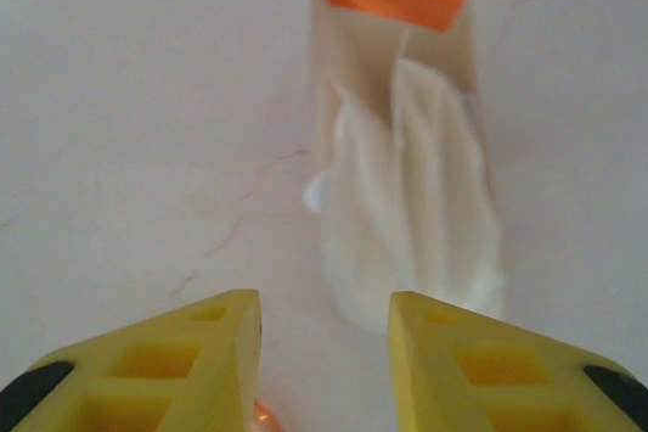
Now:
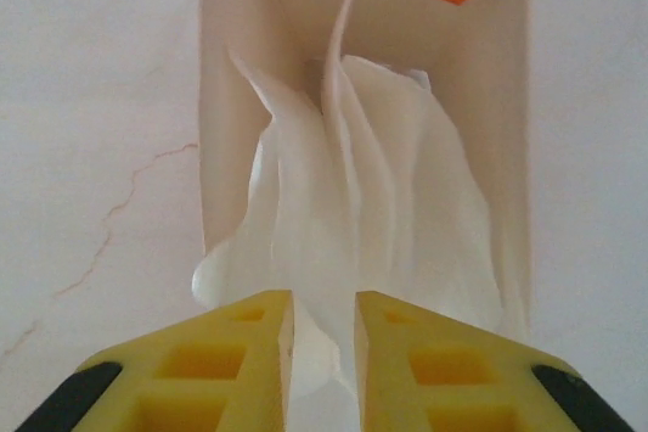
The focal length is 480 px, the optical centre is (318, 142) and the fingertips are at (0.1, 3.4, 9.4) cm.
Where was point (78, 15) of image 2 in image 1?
[228, 65]
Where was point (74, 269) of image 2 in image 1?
[218, 237]
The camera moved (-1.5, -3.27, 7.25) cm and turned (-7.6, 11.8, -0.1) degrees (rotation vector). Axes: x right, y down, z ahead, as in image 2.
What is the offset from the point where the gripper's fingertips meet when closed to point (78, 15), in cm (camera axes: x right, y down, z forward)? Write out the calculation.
Match in image 1: (228, 65)
Lens distortion: small
With the camera's turn undone = (228, 65) rotated by (7.6, -11.8, 0.1) degrees = (115, -10)
Shift in x = 115 − 78 = 37 px
Pixels from centre = 115 − 318 = -203 px
Depth = (focal length × move right − pixels from centre × move ahead) / shift = (480 × (-1.5) − (-203) × 7.25) / 37 = (-720 − (-1471.75)) / 37 = 751.75 / 37 = 20.3 cm
Right of the camera ≈ -10.3 cm
Down from the camera ≈ -5.4 cm
From the fingertips = (right, down, depth) − fingertips = (-10.3, -5.4, 20.3) − (0.1, 3.4, 9.4) = (-10.4, -8.8, 10.9) cm
Between the fingers? no
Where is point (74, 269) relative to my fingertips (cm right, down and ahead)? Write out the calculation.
Match in image 1: (218, 237)
Lens distortion: small
With the camera's turn undone = (218, 237) rotated by (7.6, -11.8, 0.1) degrees = (111, 176)
Shift in y = 176 − 269 = -93 px
Pixels from centre = 176 − 142 = 34 px
Depth = (focal length × move down − pixels from centre × move ahead) / shift = (480 × (-3.27) − 34 × 7.25) / (-93) = (-1569.6 − 246.5) / (-93) = -1816.1 / (-93) = 19.5 cm
Right of the camera = (x − centre x) × depth / focal length = (74 − 318) × 19.5 / 480 = -9.9 cm
Down from the camera = (y − centre y) × depth / focal length = (269 − 142) × 19.5 / 480 = 5.2 cm
From the fingertips = (right, down, depth) − fingertips = (-9.9, 5.2, 19.5) − (0.1, 3.4, 9.4) = (-10.0, 1.8, 10.1) cm
Between the fingers? no
